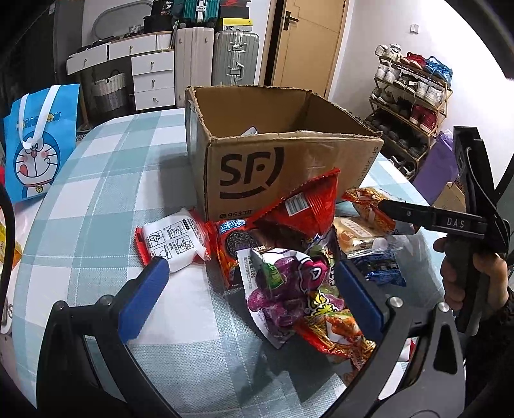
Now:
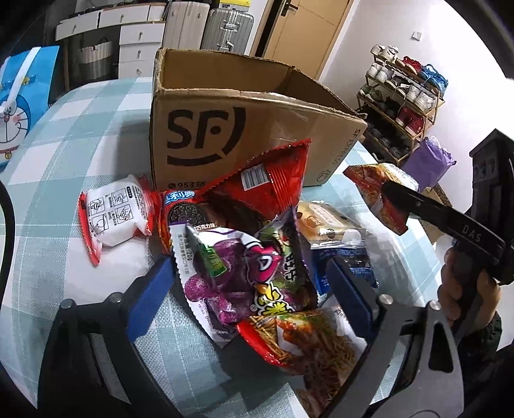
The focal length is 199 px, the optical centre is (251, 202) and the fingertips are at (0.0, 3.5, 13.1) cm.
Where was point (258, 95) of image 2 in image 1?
[292, 134]
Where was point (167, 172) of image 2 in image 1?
[219, 205]
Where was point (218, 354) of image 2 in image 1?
[274, 355]
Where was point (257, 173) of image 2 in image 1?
[298, 201]
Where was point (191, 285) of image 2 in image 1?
[253, 298]
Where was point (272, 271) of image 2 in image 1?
[322, 279]
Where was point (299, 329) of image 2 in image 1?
[344, 322]
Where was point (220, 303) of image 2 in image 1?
[278, 310]
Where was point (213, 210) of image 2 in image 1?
[263, 234]
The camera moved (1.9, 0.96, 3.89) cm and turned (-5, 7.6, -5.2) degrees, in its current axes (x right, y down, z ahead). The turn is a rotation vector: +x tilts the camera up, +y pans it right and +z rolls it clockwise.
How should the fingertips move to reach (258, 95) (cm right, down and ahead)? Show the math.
Same point in image 1: (292, 134)
Lens distortion: too large to triangulate
Depth by eye ≈ 15.8 cm
Right of the camera ≈ 0.6 cm
Down from the camera ≈ -9.6 cm
Offset = (right, down, depth) - fingertips = (0.6, -9.6, 15.8) - (0.0, 3.5, 13.1) = (0.6, -13.1, 2.7) cm
Between the fingers? no
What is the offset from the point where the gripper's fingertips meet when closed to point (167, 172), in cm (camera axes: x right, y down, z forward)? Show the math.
Same point in image 1: (219, 205)
Lens distortion: too large to triangulate
Depth by eye ≈ 20.2 cm
Right of the camera ≈ -9.1 cm
Down from the camera ≈ -3.3 cm
Offset = (right, down, depth) - fingertips = (-9.1, -3.3, 20.2) - (0.0, 3.5, 13.1) = (-9.1, -6.8, 7.1) cm
Between the fingers? no
